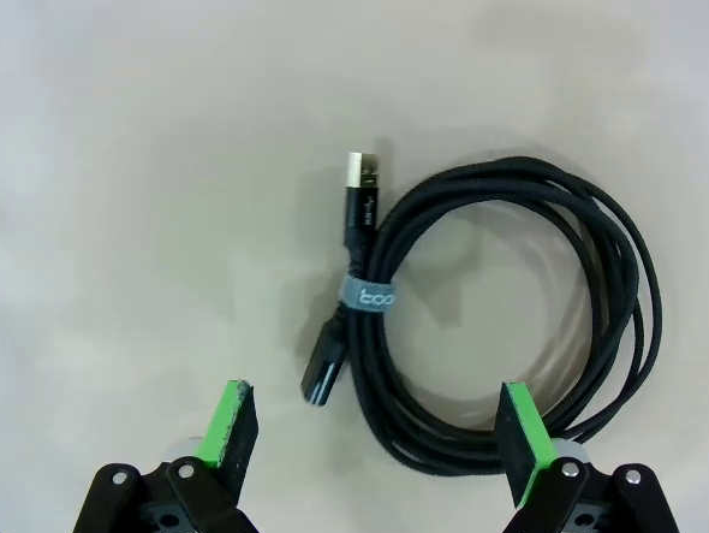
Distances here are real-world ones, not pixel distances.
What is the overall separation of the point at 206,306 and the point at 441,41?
14.9 cm

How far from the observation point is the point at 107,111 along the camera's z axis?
16.9cm

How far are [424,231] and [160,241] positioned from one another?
0.371ft

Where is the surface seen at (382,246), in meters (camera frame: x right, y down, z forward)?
(0.010, -0.008, 0.160)

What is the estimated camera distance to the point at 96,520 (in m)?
0.070

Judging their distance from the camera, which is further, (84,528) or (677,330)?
(677,330)

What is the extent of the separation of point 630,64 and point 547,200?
83mm

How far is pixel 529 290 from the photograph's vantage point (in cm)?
17.3

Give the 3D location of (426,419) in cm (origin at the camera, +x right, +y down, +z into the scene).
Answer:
(3.0, 6.5, 17.5)

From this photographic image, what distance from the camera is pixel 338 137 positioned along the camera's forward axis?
0.167 meters

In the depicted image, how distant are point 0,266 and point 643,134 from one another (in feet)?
1.091

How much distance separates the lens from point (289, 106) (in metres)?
0.166

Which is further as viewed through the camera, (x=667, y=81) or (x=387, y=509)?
(x=387, y=509)

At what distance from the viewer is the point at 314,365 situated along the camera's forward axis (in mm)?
173

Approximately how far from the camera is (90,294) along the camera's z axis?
0.184m

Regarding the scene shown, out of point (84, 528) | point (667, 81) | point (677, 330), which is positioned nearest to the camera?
point (84, 528)

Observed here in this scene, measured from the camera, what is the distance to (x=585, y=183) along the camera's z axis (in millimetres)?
153

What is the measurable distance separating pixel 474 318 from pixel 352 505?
11.3 cm

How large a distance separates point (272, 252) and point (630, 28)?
0.630 feet

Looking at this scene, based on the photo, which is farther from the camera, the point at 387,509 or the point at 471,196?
the point at 387,509

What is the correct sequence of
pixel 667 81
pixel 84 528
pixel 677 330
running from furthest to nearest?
pixel 677 330 > pixel 667 81 > pixel 84 528

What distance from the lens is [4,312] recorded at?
7.49 inches

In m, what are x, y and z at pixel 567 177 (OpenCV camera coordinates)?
(0.082, -0.035, 0.152)
